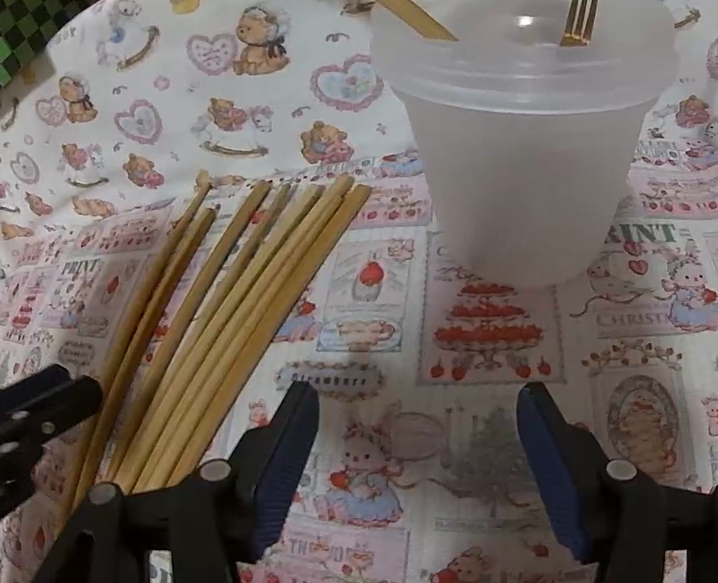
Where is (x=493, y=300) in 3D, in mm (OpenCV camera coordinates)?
(52, 4, 155)

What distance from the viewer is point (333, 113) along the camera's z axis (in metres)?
0.20

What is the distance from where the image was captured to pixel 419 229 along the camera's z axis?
0.608 feet

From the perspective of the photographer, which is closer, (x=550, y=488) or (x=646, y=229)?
(x=550, y=488)

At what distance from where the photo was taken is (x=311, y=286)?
18.4cm

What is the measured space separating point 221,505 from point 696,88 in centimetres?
26.0

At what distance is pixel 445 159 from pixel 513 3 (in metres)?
0.09

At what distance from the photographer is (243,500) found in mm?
73

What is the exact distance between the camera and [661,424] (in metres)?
0.11

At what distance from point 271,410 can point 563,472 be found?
11.3cm

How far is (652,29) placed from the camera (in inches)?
3.21

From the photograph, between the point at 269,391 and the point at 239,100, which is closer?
the point at 269,391

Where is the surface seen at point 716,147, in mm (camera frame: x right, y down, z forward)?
(198, -82, 157)

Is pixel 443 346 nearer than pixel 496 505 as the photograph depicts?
No

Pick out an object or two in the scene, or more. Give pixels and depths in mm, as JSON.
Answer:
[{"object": "fork", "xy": [580, 11], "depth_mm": 111}, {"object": "cartoon-print tabletop", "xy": [692, 368], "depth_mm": 113}, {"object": "cup", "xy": [526, 152], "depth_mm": 94}]

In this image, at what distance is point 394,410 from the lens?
0.467ft

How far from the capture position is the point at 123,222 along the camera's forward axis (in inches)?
10.59
